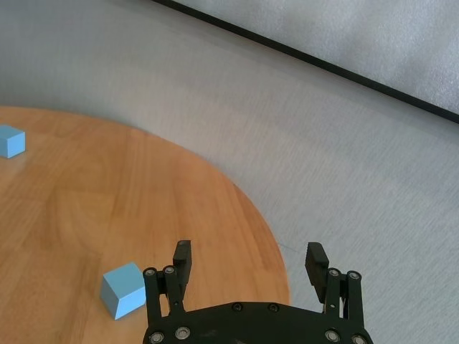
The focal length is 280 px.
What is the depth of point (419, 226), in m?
0.518
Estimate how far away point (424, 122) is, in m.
0.450
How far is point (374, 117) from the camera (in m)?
0.468
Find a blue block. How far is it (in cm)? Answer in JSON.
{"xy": [123, 286], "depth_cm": 24.5}
